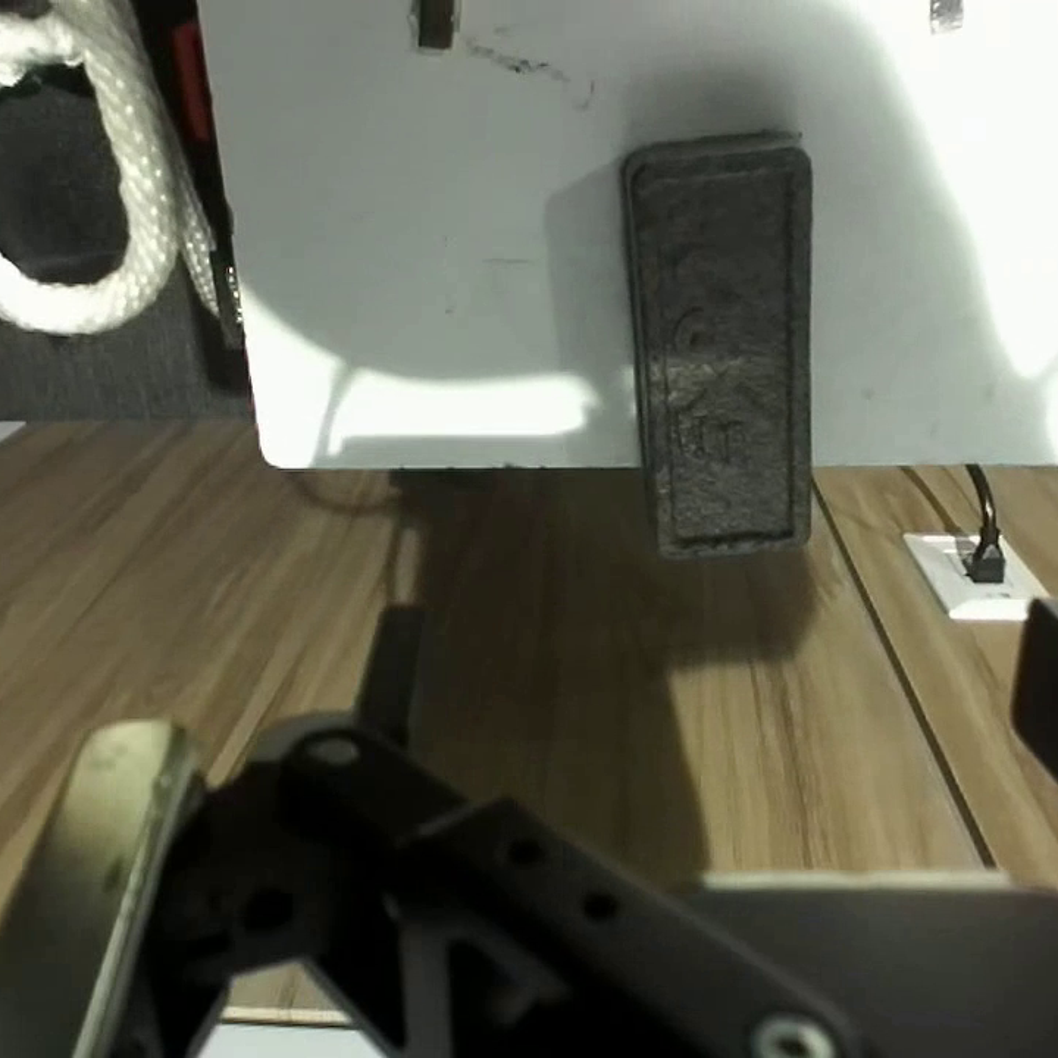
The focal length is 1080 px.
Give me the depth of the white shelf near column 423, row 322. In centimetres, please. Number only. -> 35.0
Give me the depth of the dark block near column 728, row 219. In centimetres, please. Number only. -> 30.8
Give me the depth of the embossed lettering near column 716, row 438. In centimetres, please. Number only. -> 34.2
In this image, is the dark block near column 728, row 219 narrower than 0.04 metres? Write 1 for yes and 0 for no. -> 0
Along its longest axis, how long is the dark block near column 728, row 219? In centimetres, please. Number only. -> 13.0
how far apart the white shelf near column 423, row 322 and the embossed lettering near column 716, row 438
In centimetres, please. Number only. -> 10.2
